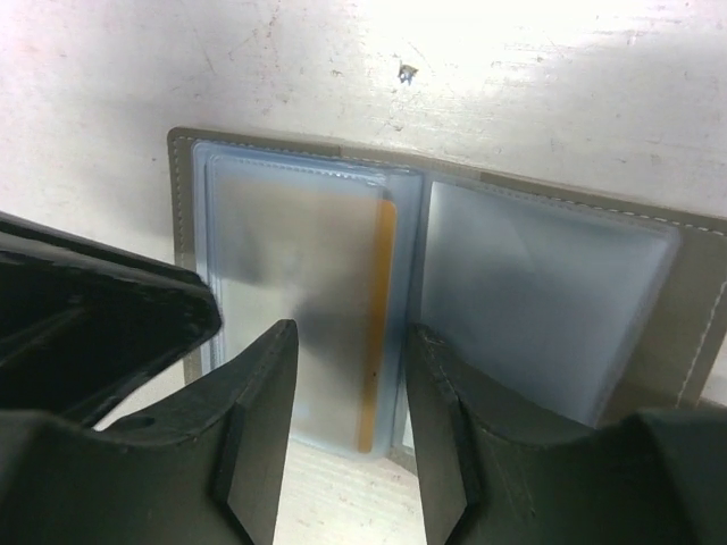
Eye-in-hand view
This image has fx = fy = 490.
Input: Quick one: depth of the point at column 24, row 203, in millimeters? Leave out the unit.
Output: 200
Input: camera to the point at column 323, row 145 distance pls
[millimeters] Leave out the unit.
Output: 146
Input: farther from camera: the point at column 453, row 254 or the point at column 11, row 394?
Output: point at column 453, row 254
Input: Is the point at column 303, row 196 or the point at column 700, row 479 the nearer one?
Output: point at column 700, row 479
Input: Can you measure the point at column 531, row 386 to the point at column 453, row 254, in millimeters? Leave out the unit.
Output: 44
